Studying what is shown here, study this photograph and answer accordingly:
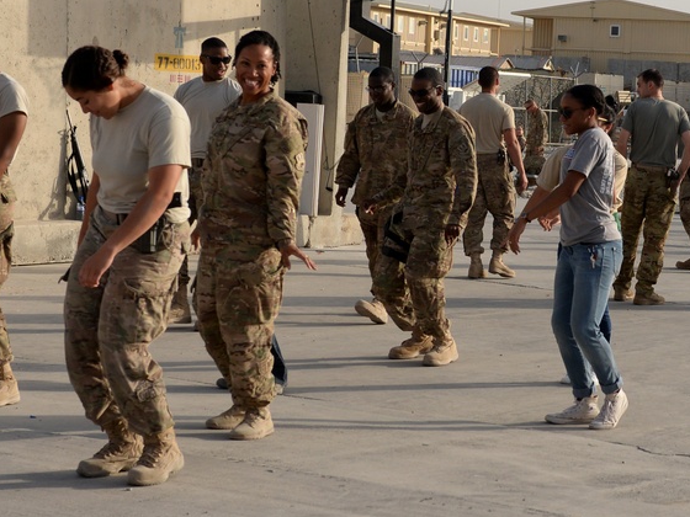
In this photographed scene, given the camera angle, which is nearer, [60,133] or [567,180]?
[567,180]

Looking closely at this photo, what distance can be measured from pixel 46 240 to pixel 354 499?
849 cm

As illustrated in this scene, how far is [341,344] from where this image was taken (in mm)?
10011

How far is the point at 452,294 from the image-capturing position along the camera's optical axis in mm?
12758

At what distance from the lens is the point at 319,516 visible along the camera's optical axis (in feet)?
18.3

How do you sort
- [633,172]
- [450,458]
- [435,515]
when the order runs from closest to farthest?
[435,515] < [450,458] < [633,172]

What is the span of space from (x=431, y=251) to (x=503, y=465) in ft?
7.96

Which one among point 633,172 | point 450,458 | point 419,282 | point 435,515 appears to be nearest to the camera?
point 435,515

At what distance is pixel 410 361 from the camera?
937cm

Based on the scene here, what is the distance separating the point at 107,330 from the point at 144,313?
158mm

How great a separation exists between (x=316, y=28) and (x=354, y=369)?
320 inches

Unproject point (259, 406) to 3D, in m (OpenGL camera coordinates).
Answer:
(-0.41, -0.71, -6.94)

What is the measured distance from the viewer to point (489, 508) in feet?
18.9

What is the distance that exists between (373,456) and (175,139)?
6.15ft

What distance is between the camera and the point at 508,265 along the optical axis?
15.2m

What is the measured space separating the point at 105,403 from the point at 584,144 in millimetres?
2905

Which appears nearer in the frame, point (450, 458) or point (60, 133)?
point (450, 458)

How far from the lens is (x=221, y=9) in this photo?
15.7 m

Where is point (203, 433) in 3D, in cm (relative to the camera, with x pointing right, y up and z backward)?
(-68, -84, -702)

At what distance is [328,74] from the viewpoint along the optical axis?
54.0ft

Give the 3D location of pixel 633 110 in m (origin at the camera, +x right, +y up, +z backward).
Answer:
(2.47, 1.27, -12.46)

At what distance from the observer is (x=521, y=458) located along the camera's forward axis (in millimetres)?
6741

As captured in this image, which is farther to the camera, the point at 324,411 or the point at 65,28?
the point at 65,28
